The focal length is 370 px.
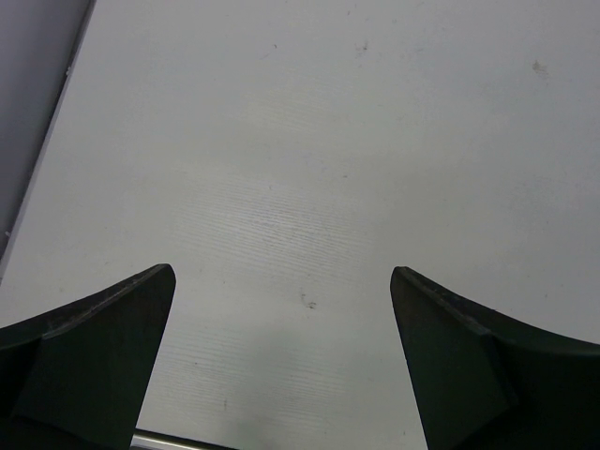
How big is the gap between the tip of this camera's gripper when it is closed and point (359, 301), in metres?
0.211

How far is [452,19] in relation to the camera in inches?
15.49

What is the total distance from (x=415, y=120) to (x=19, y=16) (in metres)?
0.405

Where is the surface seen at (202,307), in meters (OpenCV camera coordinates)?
(-0.087, 0.071, 0.337)

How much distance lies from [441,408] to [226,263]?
26.6cm

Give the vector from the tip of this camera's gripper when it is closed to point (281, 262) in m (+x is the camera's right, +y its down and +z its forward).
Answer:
(-0.008, 0.012, 0.197)

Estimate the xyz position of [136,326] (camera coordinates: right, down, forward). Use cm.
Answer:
(-5.0, 3.0, 11.3)

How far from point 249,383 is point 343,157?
23.2cm

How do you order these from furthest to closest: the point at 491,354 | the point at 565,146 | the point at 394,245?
the point at 565,146 > the point at 394,245 > the point at 491,354

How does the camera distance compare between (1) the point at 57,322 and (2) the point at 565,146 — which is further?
(2) the point at 565,146

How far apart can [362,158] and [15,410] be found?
33.9 cm

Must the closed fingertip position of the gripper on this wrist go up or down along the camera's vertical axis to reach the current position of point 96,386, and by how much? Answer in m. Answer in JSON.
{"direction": "down", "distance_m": 0.022}

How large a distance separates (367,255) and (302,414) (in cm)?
15.7

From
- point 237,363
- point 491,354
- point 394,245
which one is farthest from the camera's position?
point 394,245

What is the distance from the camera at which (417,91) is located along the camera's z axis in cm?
37.9

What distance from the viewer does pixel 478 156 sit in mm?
371

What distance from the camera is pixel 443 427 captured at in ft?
0.324

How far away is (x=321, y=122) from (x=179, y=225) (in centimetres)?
17.3

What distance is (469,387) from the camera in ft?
0.279

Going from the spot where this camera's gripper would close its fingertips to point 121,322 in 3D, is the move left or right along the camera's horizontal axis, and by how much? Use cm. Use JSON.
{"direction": "left", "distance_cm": 4.4}

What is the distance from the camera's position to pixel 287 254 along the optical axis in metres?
0.348

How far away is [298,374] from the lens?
332 mm

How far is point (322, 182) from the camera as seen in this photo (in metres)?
0.360

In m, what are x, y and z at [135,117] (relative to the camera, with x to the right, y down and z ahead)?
(-0.160, -0.113, 0.362)

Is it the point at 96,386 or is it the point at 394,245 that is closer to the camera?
the point at 96,386

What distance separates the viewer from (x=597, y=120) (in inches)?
15.07

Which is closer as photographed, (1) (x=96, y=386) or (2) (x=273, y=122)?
(1) (x=96, y=386)
